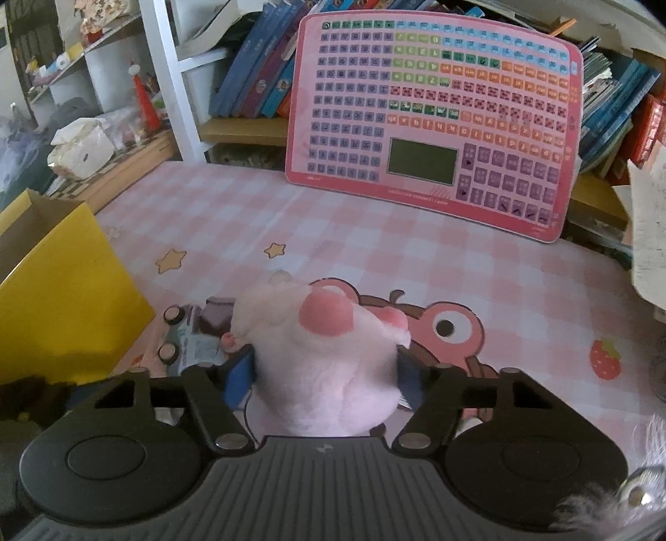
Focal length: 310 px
- closer one? the spot at (220,282) / the spot at (227,376)
Answer in a sentence.
- Between the spot at (220,282) and the spot at (227,376), the lens is nearest to the spot at (227,376).
- I need the actual distance from the spot at (514,238) to the spot at (247,454), not the on-screen one. Measure in cm. No need to be exact. Answer in a sentence.
- The distance from the spot at (514,238) to the spot at (247,454) is 30 centimeters.
- Give the range difference of the spot at (257,15) relative to the spot at (247,454). Measure in cm. No need to be exact. Answer in a sentence.
- Relative to the camera, the spot at (257,15) is deeper than the spot at (247,454) by 27 centimeters.
- How much distance separates the camera from the spot at (306,300) in cm? No need to be exact. Answer in a sentence.
- From where the picture was taken, the spot at (306,300) is about 11 centimeters away.
- Is the spot at (468,382) set back farther from the camera than the spot at (514,238)? Return a boolean.
- False
- Not the pixel distance, the real one: how far is the spot at (220,282) from the spot at (257,15) in cm? No need to be exact. Answer in a sentence.
- The estimated distance from the spot at (257,15) to the spot at (220,282) is 38 centimeters.
